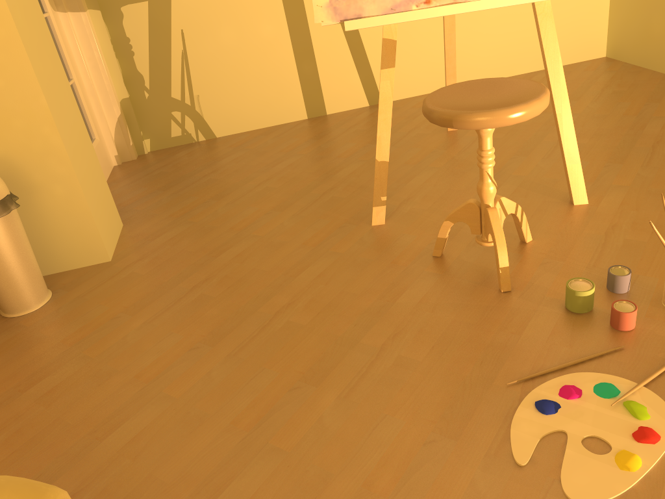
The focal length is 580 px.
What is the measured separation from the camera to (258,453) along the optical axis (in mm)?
1334

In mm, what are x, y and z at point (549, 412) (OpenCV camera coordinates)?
(485, 366, 1289)

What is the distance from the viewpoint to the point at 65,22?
3013mm

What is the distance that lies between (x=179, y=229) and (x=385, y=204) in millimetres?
908

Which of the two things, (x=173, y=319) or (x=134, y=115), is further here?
(x=134, y=115)

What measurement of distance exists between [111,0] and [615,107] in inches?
107

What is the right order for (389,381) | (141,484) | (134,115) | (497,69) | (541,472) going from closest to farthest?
1. (541,472)
2. (141,484)
3. (389,381)
4. (134,115)
5. (497,69)

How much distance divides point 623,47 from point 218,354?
325 centimetres

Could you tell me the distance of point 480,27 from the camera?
353 centimetres

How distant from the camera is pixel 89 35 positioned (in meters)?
3.10

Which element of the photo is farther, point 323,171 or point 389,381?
point 323,171

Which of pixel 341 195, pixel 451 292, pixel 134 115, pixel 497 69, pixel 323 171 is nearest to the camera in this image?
pixel 451 292

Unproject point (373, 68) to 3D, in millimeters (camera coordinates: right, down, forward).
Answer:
(249, -1111, 3538)

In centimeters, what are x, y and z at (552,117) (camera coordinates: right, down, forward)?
(112, -68, 294)

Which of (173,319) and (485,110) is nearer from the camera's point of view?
(485,110)

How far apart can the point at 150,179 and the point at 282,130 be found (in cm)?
85

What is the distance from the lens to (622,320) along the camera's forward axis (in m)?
1.47

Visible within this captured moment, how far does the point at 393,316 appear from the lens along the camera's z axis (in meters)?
1.70

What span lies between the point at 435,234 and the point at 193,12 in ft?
6.75

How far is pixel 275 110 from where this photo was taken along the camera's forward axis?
3.55m

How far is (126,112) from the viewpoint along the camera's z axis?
338cm

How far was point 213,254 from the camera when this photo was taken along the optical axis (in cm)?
223

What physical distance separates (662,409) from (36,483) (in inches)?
48.1
